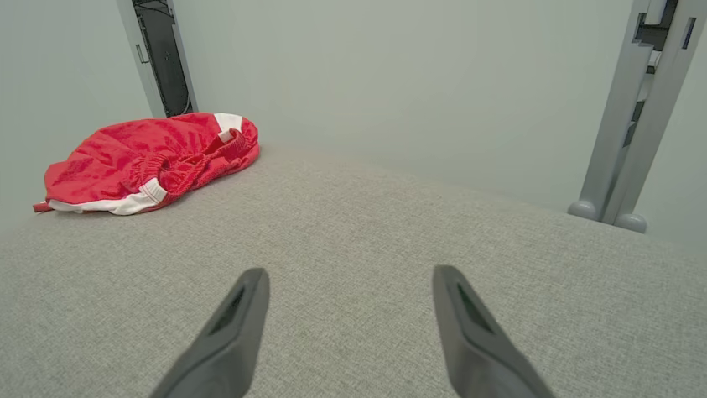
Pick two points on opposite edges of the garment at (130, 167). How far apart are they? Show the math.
Real size ≈ 24.0 cm
Endpoints: (45, 182), (258, 146)
Size in the image = √((258 - 45)² + (182 - 146)²) = 216 px
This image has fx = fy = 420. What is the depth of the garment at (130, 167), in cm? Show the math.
Depth = focal length · real size / size in the image = 420 · 24.0 / 216 = 46.7 cm
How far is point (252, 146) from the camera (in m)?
0.539
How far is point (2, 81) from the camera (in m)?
0.679
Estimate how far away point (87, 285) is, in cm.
33.2
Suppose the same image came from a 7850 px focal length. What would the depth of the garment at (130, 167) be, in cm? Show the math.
Depth = focal length · real size / size in the image = 7850 · 24.0 / 216 = 872.2 cm
